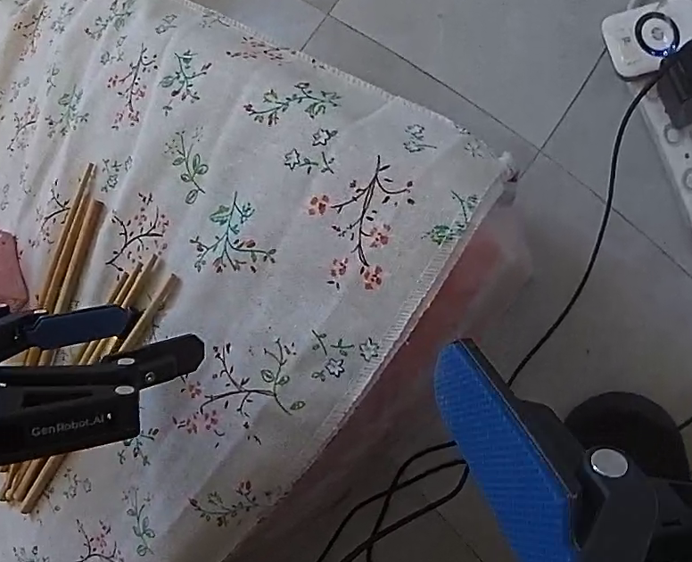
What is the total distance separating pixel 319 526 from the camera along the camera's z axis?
0.523 m

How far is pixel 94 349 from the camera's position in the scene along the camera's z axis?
32.2 cm

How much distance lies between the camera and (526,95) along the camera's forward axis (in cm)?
47.8

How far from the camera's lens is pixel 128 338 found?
1.005ft

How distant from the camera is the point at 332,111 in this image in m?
0.268

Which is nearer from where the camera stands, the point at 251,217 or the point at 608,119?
the point at 251,217

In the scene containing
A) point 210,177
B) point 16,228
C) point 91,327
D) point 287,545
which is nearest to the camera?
point 91,327

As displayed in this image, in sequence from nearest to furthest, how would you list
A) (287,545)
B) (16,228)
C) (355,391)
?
(355,391) < (16,228) < (287,545)

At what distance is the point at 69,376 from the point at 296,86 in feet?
0.614

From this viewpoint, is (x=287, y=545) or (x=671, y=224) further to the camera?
(x=287, y=545)

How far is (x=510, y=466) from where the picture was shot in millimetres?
89

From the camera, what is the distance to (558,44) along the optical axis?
464 mm

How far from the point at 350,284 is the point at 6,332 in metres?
0.169

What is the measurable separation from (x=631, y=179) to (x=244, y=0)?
524 millimetres

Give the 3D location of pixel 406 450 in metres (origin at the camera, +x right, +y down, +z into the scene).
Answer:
(0.061, 0.158, 0.500)

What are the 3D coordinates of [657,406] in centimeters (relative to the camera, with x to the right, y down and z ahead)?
(26.3, 11.0, 39.6)

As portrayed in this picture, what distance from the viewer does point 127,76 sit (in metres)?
0.341

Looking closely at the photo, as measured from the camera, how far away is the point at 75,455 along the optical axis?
327 millimetres

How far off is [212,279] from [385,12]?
412mm

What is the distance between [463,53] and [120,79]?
33.6cm

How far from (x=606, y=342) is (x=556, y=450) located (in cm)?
39.7

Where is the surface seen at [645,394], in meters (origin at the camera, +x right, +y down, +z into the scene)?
(0.258, 0.103, 0.411)

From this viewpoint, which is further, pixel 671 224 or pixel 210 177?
pixel 671 224
